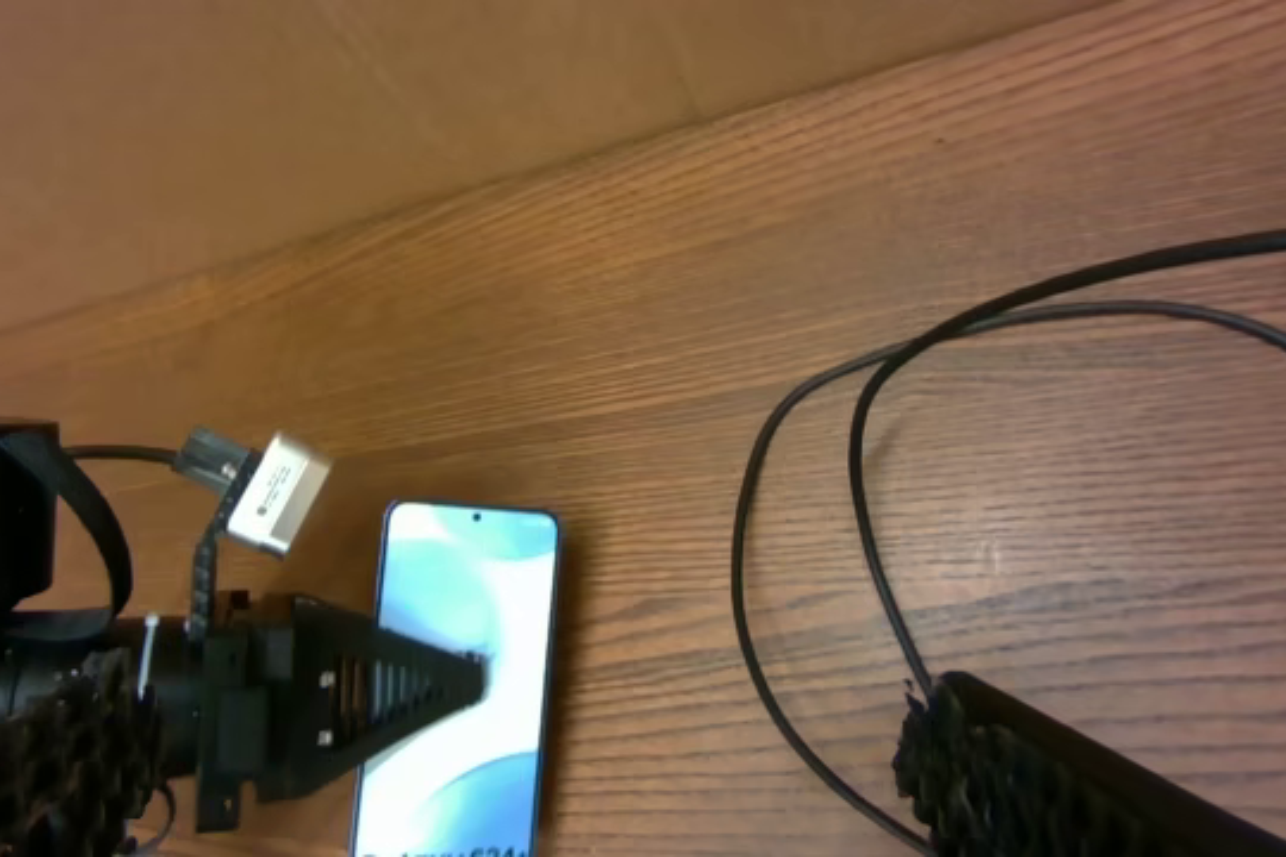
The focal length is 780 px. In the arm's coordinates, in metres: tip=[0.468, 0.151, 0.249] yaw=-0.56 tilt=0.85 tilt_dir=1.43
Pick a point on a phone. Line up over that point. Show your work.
Phone: pixel (448, 786)
Going straight down, the gripper lands at: (818, 697)
Gap right in the image: about -0.153 m
Gap up in the image: about -0.039 m
Image right, in the arm's axes = (cos(yaw), sin(yaw)) = (cos(-0.56), sin(-0.56)) = (0.847, -0.531)
Image up, in the arm's axes = (-sin(yaw), cos(yaw)) = (0.531, 0.847)
Move = gap right * image right + gap up * image up = -0.153 * (0.847, -0.531) + (-0.039) * (0.531, 0.847) = (-0.150, 0.048) m
Target = tip + move = (0.468, 0.151) + (-0.150, 0.048) = (0.318, 0.199) m
Length of the move = sqrt((-0.150)^2 + 0.048^2) = 0.157 m
Lined up to begin with (within 0.02 m)? 0.157 >= 0.02, so no
